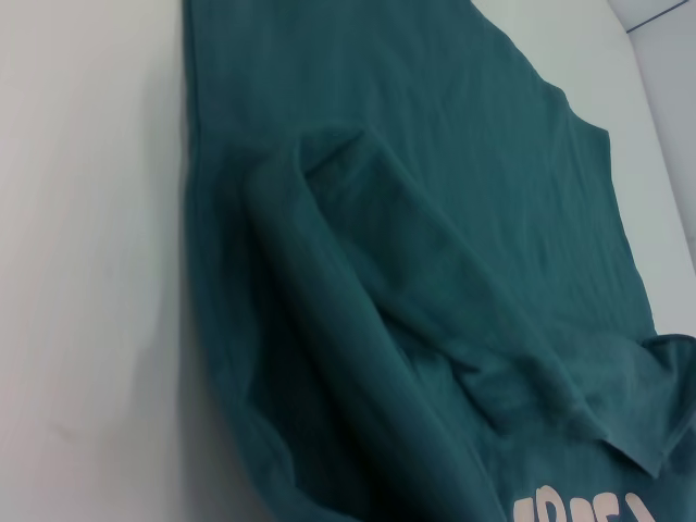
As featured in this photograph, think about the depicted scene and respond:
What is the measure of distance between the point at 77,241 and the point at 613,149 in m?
0.684

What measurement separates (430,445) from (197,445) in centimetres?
8.6

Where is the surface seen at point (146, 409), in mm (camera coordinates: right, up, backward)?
(-55, -41, -188)

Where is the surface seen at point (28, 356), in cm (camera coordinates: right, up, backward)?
(-7.8, -2.3, -16.8)

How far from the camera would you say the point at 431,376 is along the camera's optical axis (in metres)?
0.293

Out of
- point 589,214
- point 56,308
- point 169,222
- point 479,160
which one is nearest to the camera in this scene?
point 56,308

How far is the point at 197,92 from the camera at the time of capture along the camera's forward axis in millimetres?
246

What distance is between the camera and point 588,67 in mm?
782

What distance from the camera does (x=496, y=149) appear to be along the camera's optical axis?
18.10 inches

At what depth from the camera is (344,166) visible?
0.271 metres

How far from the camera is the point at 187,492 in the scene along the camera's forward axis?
190 mm

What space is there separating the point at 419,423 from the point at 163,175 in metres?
0.124

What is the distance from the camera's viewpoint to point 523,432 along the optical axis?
340mm

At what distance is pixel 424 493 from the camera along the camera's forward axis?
0.241 metres

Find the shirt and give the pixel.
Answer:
[435, 249]

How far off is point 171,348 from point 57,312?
1.42 inches

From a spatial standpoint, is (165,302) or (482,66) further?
(482,66)

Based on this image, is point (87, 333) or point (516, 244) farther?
point (516, 244)
